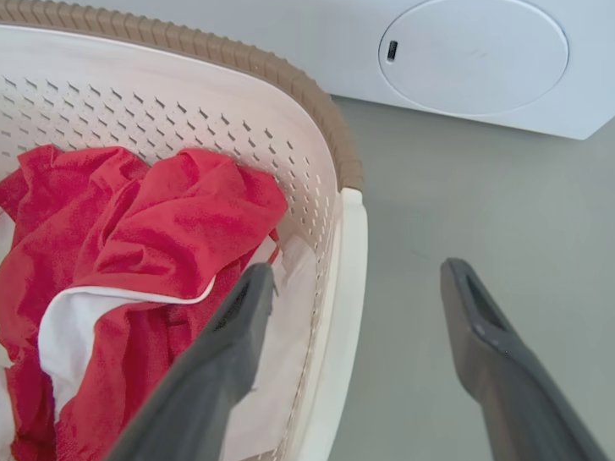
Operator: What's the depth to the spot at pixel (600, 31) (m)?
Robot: 0.219
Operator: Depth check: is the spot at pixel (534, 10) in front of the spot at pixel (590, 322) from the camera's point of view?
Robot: yes
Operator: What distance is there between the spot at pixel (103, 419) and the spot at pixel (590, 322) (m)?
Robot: 0.303
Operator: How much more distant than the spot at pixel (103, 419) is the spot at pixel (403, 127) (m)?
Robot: 0.135
